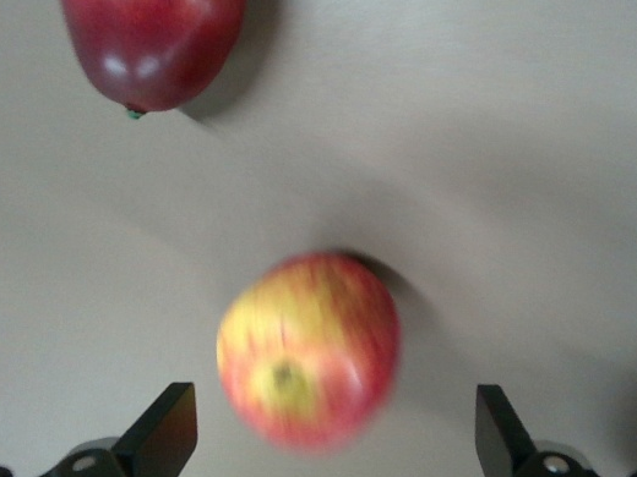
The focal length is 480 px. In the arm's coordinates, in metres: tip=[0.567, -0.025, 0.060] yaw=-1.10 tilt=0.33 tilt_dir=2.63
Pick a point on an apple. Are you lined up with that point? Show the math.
Apple: pixel (308, 340)
Going straight down, the gripper lands at: (337, 405)
Error right in the image ≈ -0.010 m
Error up in the image ≈ 0.024 m
Image right, in the arm's axes = (cos(yaw), sin(yaw)) = (cos(-1.10), sin(-1.10)) = (0.454, -0.891)
Image up, in the arm's axes = (-sin(yaw), cos(yaw)) = (0.891, 0.454)
Move = error right × image right + error up × image up = -0.010 × (0.454, -0.891) + 0.024 × (0.891, 0.454) = (0.017, 0.020) m
Goal = tip + move = (0.567, -0.025) + (0.017, 0.020) = (0.584, -0.005) m
Distance to move = √(0.017² + 0.020²) = 0.026 m
Lined up (within 0.02 m)? 0.026 ≥ 0.02, so no
